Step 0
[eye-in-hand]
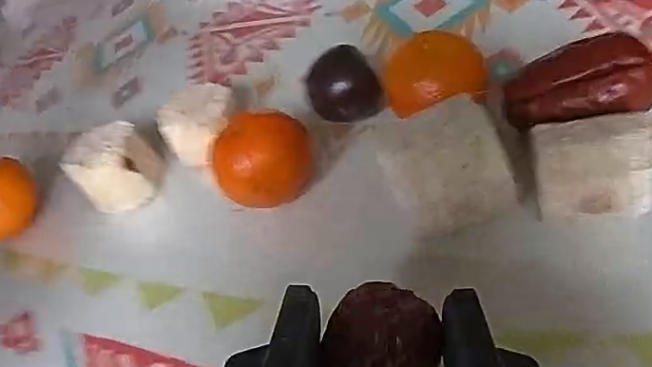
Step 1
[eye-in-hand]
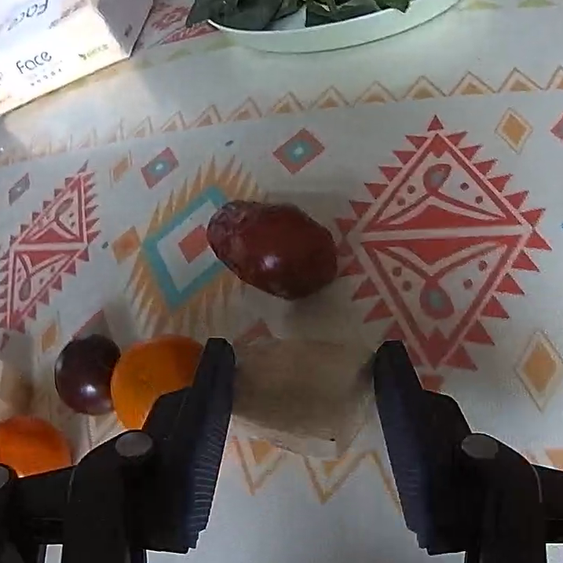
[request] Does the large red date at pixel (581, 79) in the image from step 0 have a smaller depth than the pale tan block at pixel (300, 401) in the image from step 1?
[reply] no
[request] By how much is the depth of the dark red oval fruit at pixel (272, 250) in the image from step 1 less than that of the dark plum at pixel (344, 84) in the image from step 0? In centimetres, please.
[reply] 6 centimeters
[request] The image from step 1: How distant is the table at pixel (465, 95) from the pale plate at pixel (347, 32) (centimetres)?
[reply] 7 centimeters
